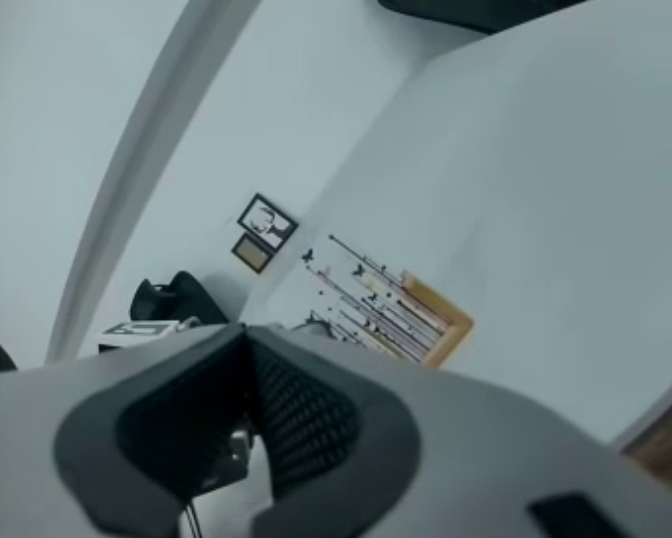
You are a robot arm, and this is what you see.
Question: Would the spot at (56, 323) be farther from the viewpoint than the spot at (269, 46)?
Answer: yep

Question: Estimate depth: the spot at (64, 103). In cm, please. Reply in plain English.
Answer: That's 68.5 cm.

Question: Let me know whether the spot at (220, 202) is farther from the camera than 42 cm.
Answer: yep

Question: In this photo, does the spot at (283, 14) lie less than 200 cm from the point the shot was taken from?
Answer: yep

Question: How far away from the viewer does the spot at (465, 30) sit in cm? Reply in plain English.
Answer: Its depth is about 76.4 cm.

Question: Quick check: how far is the spot at (220, 202) from the spot at (465, 30) in cm? Reply in plain English.
Answer: It's about 104.9 cm.

